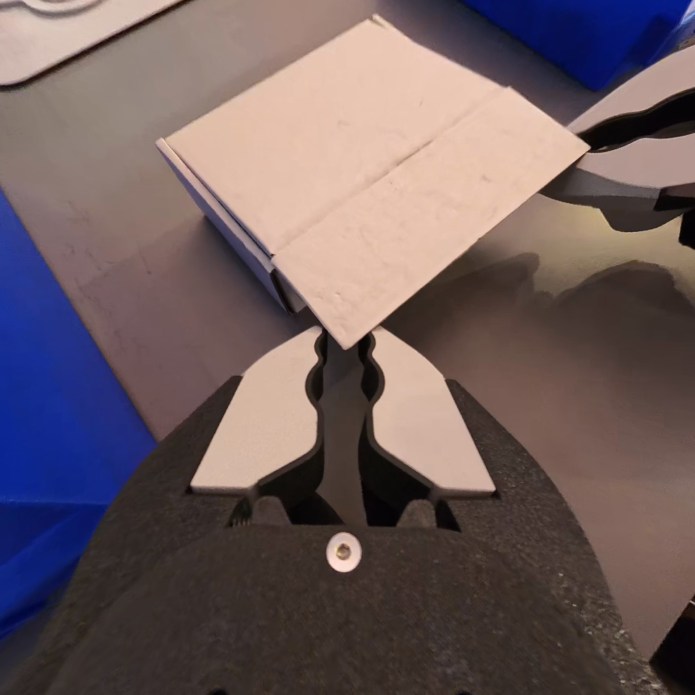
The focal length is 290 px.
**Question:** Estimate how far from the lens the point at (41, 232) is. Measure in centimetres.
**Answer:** Maybe 20.2 cm.

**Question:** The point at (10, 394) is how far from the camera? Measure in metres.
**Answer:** Estimated at 0.092 m.

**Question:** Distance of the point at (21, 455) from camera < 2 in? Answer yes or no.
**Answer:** no

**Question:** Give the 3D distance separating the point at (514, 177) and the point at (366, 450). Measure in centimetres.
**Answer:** Best guess: 13.8 cm.

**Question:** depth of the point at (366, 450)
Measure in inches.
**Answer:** The depth is 3.0 in.

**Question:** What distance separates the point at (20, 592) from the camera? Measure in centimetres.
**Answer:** Close to 10.2 cm.

